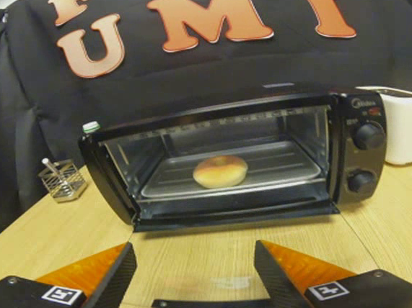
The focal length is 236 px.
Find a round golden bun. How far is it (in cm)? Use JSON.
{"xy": [220, 171], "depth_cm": 30.7}
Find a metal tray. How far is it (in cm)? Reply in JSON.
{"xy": [280, 167], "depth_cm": 32.2}
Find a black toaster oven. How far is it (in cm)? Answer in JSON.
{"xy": [360, 134], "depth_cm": 20.9}
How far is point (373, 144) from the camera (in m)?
0.205
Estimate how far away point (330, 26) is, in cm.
50.5
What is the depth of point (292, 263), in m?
0.111
